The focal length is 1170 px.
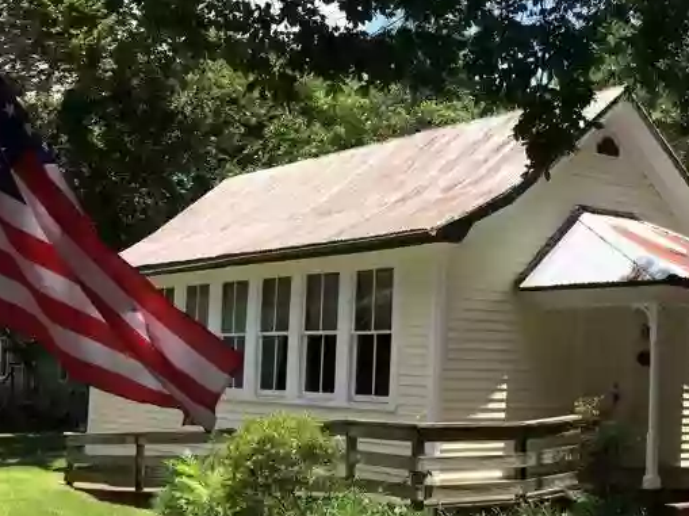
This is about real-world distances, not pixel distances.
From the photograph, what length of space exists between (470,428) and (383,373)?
288 centimetres

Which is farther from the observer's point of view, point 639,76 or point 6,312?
point 639,76

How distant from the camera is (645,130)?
55.5 ft

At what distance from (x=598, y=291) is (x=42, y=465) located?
11.7 meters

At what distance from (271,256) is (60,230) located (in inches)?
495

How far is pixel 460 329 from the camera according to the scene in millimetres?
15109

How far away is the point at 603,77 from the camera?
72.8 ft

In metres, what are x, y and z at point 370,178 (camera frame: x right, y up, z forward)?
(0.43, 1.30, 19.23)

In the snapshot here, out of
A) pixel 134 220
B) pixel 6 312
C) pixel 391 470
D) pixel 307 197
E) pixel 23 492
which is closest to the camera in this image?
pixel 6 312

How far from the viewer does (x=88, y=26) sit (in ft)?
80.1

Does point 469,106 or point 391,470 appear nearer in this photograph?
point 391,470

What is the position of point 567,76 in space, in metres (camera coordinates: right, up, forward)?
(1.66, 1.35, 8.73)

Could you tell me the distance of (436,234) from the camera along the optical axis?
14.2 m

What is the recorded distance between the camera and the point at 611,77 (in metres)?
18.6

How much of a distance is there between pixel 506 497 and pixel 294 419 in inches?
103

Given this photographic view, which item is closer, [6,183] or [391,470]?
[6,183]

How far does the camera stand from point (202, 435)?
17.0 meters

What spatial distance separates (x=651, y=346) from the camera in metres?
14.0

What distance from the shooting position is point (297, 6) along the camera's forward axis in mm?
9391

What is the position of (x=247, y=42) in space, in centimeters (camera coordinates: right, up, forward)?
(-78, 172, 951)

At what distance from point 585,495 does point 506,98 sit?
6.53m

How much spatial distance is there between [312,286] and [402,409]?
297 cm

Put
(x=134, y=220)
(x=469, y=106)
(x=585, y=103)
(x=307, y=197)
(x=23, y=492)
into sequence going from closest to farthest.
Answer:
(x=585, y=103) < (x=23, y=492) < (x=307, y=197) < (x=134, y=220) < (x=469, y=106)
